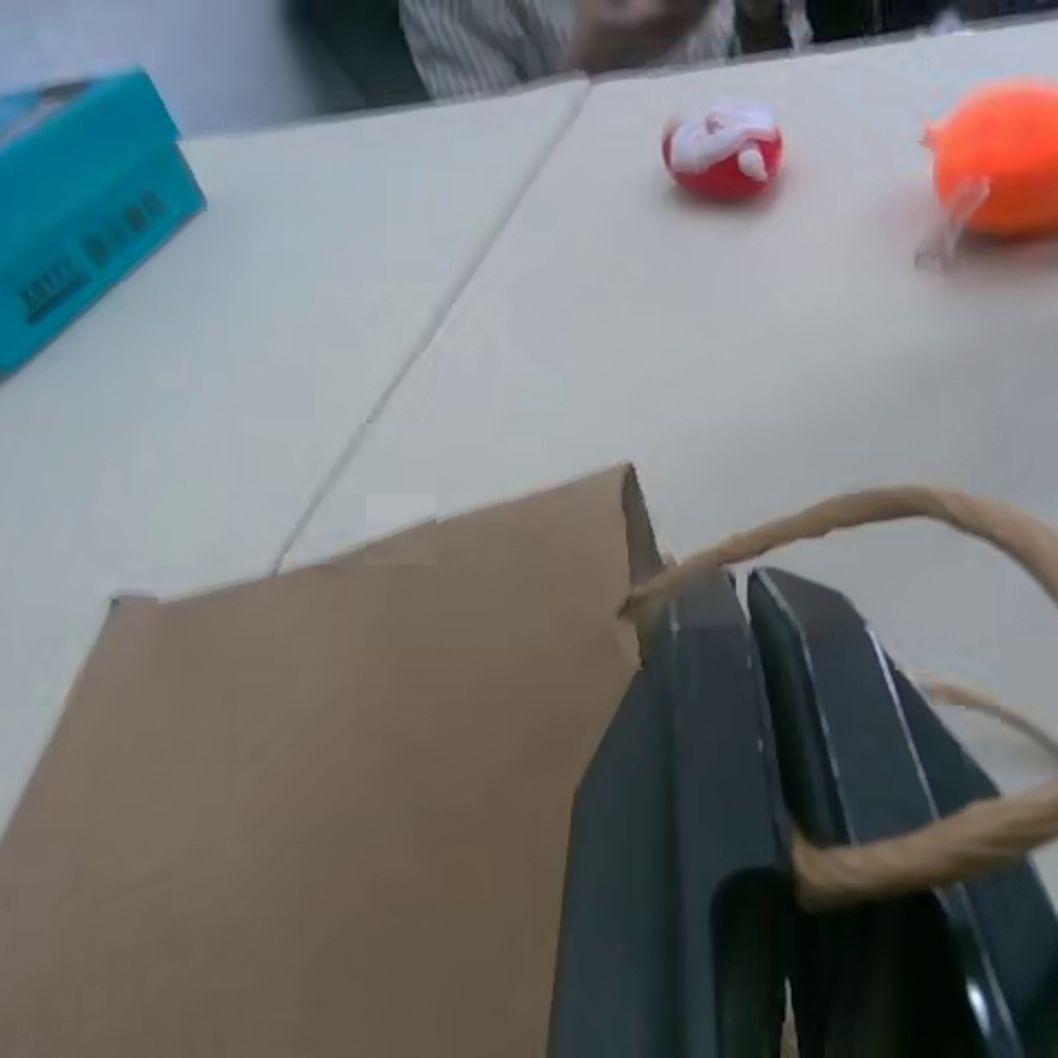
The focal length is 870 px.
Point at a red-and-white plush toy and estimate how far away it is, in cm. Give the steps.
Pixel: (719, 153)
Edges: (664, 152), (781, 152)
Size in the image = 781 - 664 = 117 px
Physical size: about 6.1 cm
Distance = focal length * physical size / size in the image = 870 * 6.1 / 117 = 45.4 cm
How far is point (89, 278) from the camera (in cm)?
52.9
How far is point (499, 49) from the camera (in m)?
0.93
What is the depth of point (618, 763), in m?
0.07
